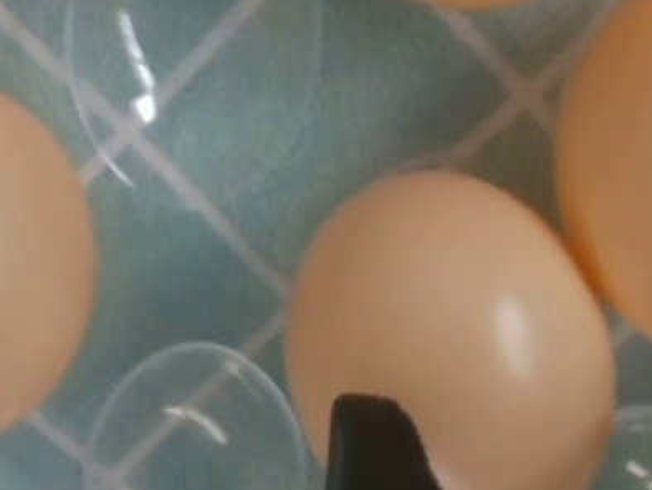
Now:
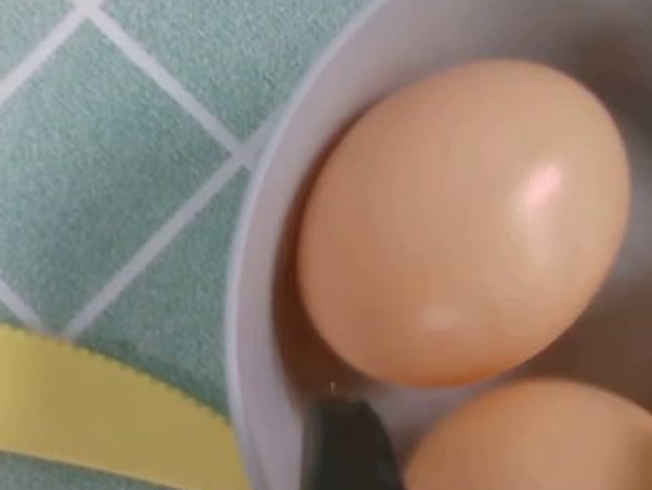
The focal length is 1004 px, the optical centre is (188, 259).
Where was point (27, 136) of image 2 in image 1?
out of view
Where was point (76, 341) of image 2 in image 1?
out of view
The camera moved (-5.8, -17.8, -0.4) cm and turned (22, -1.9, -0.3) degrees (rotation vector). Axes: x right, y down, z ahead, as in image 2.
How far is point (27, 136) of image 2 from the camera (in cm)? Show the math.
Same point in image 1: out of view, so can't triangulate
Depth: about 19.4 cm
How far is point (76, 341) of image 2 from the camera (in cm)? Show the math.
Same point in image 1: out of view, so can't triangulate
Depth: about 18.6 cm
